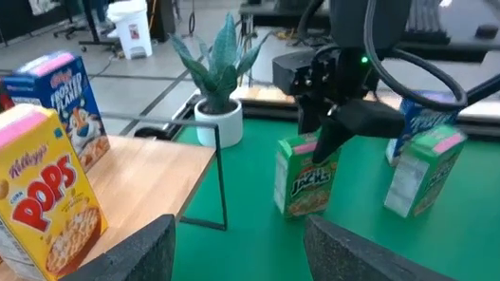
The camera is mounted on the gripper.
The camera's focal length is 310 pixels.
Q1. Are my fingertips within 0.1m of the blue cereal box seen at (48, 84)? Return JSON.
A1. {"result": false}

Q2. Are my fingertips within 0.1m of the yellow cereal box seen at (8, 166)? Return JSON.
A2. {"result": false}

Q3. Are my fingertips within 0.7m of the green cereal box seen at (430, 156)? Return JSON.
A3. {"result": true}

